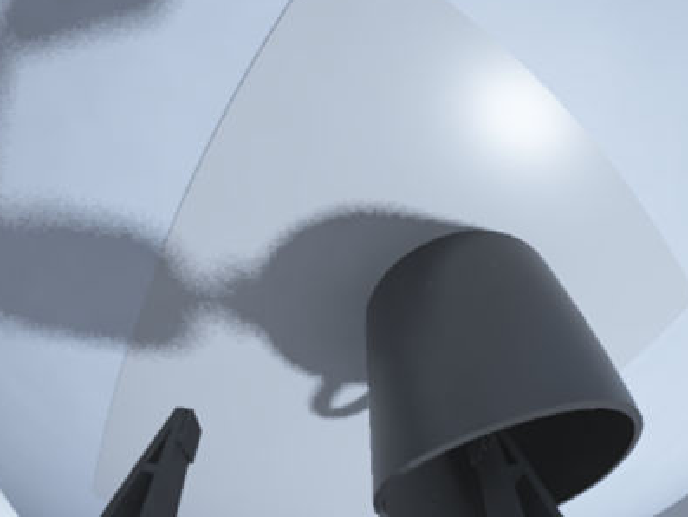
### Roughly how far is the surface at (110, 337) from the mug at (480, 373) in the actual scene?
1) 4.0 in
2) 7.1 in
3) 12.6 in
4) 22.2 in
2

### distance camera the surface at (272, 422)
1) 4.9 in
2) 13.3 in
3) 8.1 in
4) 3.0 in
3

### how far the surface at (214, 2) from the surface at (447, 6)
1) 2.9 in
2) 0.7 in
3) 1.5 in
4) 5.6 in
1

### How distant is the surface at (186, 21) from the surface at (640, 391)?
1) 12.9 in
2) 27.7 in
1

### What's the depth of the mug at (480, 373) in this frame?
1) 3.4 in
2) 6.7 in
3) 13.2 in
1

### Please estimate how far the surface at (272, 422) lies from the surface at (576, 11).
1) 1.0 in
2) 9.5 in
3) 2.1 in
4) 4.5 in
2

